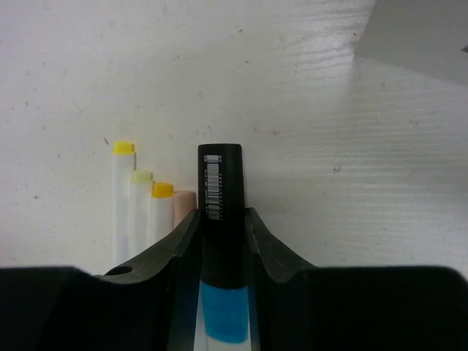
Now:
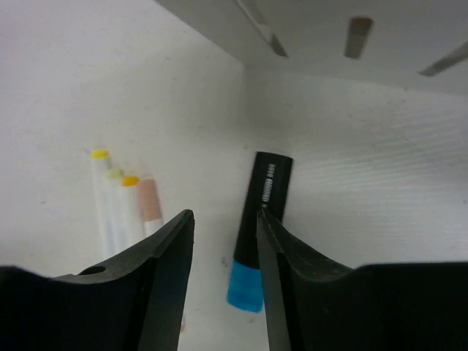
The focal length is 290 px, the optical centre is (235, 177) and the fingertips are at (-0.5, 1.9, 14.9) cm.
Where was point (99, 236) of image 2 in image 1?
[109, 254]
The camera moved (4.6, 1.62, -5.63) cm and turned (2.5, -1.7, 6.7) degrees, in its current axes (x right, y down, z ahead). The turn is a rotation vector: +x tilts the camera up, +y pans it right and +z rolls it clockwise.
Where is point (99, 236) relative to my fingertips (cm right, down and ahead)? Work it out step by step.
In image 1: (109, 254)
Lens distortion: small
Corrected for the turn = (109, 254) rotated by (-2.5, 1.7, -6.7) degrees = (128, 280)
Disparity in y = 280 - 236 = 44 px
Pixels from centre = 280 - 177 = 103 px
Depth = (focal length * move down - pixels from centre * move ahead) / disparity = (290 * 1.62 - 103 * (-5.63)) / 44 = (469.8 - (-579.89)) / 44 = 1049.69 / 44 = 23.9 cm
Right of the camera = (x - centre x) * depth / focal length = (99 - 235) * 23.9 / 290 = -11.2 cm
Down from the camera = (y - centre y) * depth / focal length = (236 - 177) * 23.9 / 290 = 4.9 cm
From the fingertips = (right, down, depth) - fingertips = (-11.2, 4.9, 23.9) - (-0.5, 1.9, 14.9) = (-10.7, 3.0, 9.0) cm
Would the fingertips close on that exact spot? no
